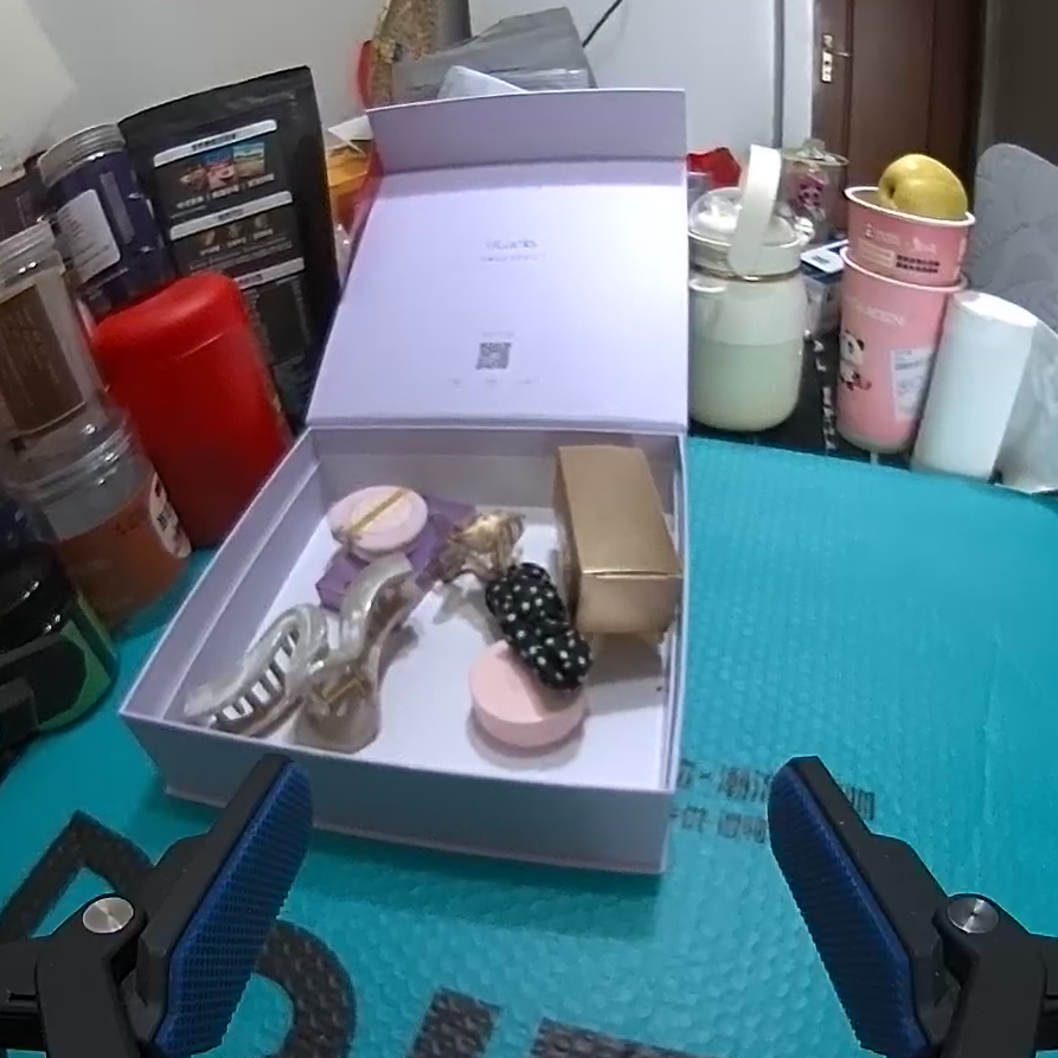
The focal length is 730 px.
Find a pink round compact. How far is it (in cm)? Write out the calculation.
Location: (512, 705)
Opposite edges: (471, 673), (571, 732)
Size in pixels = sqrt((571 - 471)^2 + (732 - 673)^2) = 116 px
Actual size: about 4.9 cm
Distance = focal length * actual size / size in pixels = 730 * 4.9 / 116 = 30.8 cm
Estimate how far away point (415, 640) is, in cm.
35.9
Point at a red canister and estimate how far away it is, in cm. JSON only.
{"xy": [177, 357], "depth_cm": 35.5}
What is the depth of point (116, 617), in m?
0.362
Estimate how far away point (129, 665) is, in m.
0.357
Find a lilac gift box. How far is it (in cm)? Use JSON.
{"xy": [512, 314], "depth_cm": 42.0}
